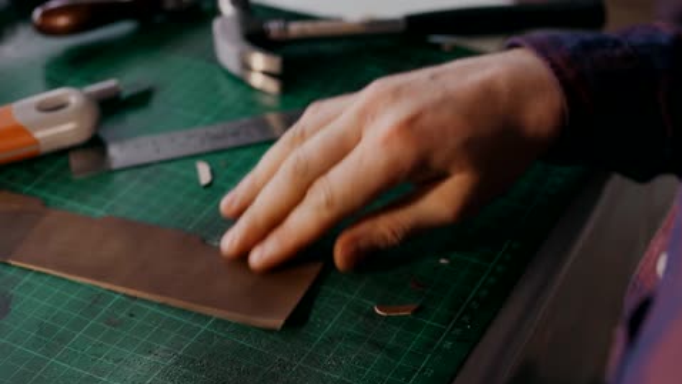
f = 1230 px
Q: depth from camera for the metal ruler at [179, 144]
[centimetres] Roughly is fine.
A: Its depth is about 63 centimetres.
